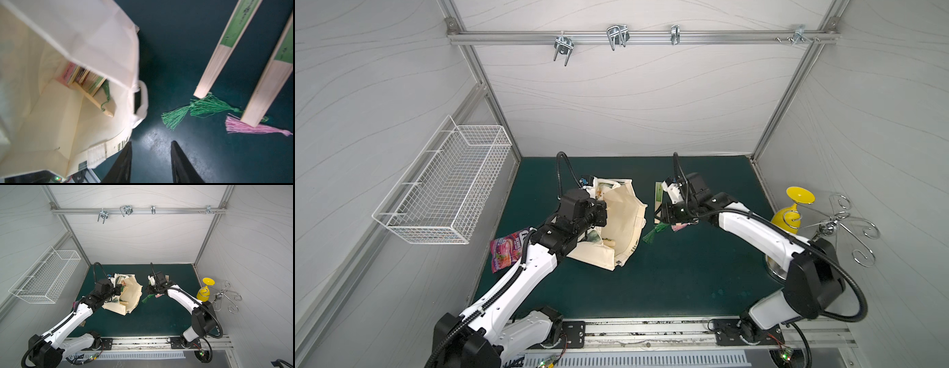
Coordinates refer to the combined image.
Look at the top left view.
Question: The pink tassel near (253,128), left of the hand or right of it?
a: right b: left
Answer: a

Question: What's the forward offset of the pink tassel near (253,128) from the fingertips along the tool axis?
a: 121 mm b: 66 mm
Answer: b

